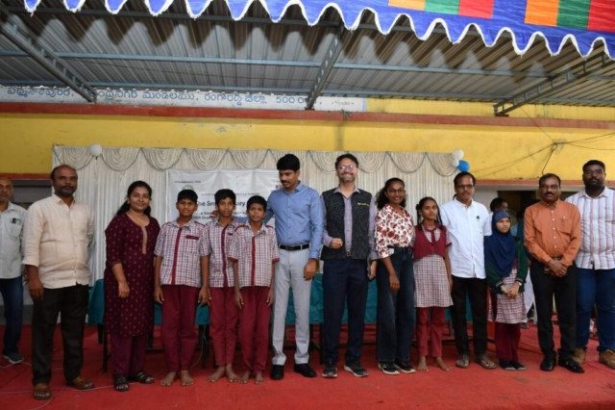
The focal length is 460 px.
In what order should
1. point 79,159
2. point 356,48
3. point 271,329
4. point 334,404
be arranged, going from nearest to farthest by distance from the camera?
point 334,404 → point 271,329 → point 356,48 → point 79,159

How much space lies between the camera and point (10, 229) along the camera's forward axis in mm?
4379

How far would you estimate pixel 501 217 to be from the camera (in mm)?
4031

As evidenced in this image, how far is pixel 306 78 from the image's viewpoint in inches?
267

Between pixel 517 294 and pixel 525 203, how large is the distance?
249 inches

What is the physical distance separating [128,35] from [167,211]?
271 cm

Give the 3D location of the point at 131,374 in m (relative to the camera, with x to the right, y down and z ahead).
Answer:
(-1.38, 1.32, 3.55)

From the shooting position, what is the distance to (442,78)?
6.88 meters

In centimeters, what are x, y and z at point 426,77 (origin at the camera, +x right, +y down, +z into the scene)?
(178, -191, 681)

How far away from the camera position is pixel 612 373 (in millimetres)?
3811

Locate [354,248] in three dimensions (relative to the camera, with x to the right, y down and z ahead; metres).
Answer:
(0.38, 0.36, 3.75)

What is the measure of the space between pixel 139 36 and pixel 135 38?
10 centimetres

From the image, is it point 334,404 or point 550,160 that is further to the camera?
point 550,160

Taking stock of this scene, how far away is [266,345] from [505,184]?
5.90m

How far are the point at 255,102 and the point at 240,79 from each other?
626mm

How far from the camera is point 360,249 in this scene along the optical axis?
377 centimetres

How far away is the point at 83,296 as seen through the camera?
3520mm

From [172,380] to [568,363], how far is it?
10.9 ft

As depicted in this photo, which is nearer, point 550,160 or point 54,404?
point 54,404

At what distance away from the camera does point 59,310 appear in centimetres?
345

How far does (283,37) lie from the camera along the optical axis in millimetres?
5457

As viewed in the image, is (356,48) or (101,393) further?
(356,48)

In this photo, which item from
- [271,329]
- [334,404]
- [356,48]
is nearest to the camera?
[334,404]
